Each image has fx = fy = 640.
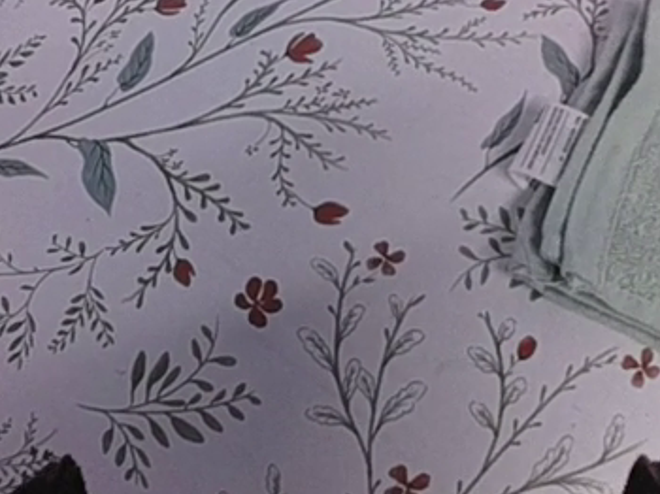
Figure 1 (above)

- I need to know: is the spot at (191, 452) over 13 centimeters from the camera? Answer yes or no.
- Yes
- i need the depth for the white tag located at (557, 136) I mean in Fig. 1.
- 21.6 centimeters
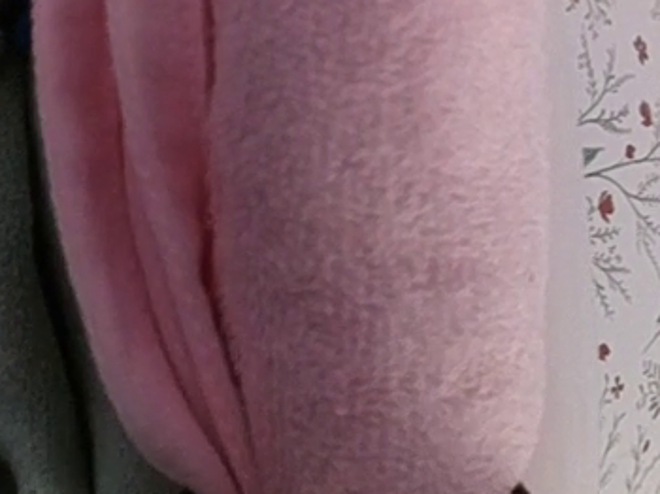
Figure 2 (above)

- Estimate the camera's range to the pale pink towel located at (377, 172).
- 7.1 centimeters
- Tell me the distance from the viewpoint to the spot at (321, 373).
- 7.3 centimeters
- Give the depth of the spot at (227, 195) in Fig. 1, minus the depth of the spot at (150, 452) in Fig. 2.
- 15.4 centimeters
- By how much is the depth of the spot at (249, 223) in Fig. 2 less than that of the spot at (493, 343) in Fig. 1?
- 12.5 centimeters
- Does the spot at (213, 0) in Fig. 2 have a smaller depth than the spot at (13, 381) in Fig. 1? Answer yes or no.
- Yes
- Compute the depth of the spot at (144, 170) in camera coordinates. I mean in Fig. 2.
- 7.9 centimeters
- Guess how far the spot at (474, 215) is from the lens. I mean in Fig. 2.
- 7.3 centimeters
